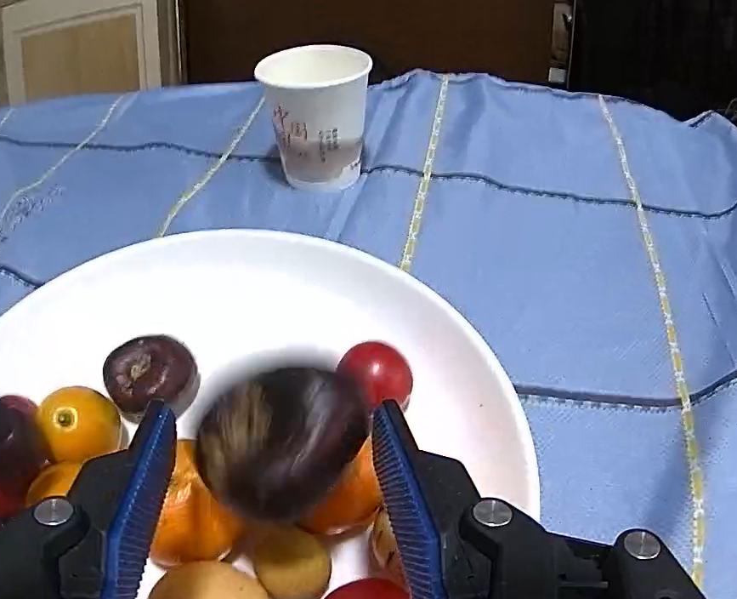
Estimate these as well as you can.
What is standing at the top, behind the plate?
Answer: A white paper cup
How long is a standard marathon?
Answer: About 42.2 km
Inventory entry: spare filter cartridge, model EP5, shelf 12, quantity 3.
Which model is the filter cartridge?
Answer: EP5
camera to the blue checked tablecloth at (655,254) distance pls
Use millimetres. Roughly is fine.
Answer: 300
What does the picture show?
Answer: A gripper with blue-lined jaws is at a dark round fruit above a white plate of assorted fruit, on a table with a blue cloth.
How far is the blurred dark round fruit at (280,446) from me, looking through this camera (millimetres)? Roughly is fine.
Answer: 106
